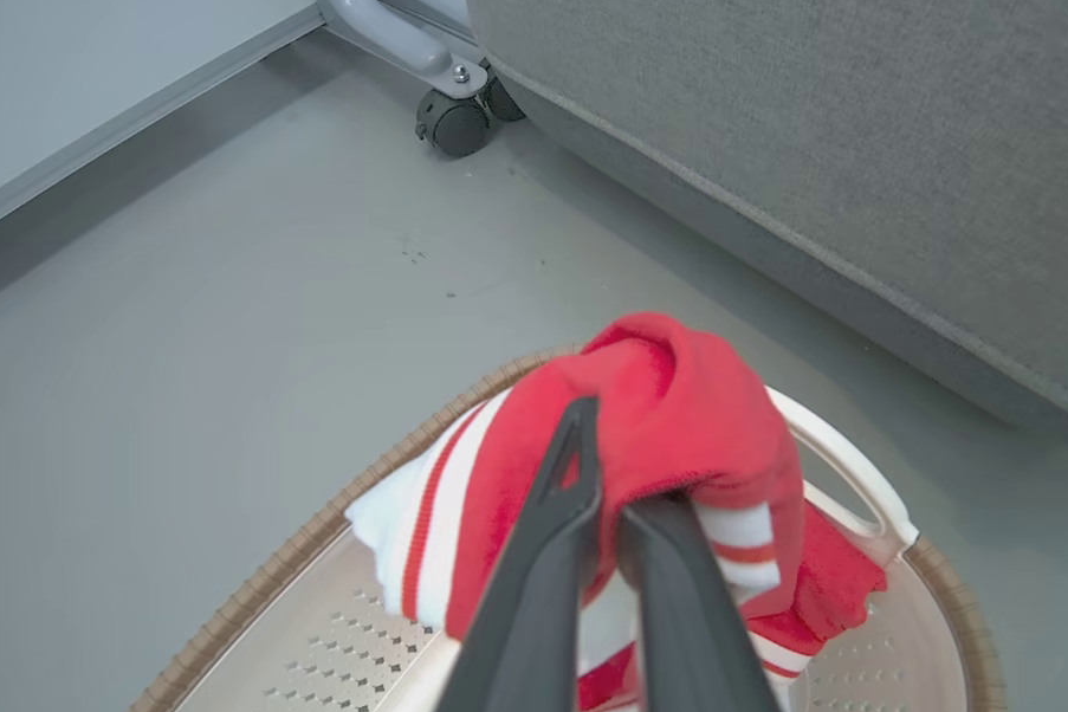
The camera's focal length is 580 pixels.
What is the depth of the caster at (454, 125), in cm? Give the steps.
True size ~ 6.2 cm
Edge pixels: (416, 116), (486, 134)
Size in the image = sqrt((486 - 416)**2 + (134 - 116)**2) = 72 px
Depth = focal length * true size / size in the image = 580 * 6.2 / 72 = 49.9 cm
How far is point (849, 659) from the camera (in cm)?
26.3
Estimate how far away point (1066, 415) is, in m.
0.296
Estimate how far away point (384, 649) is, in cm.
29.1
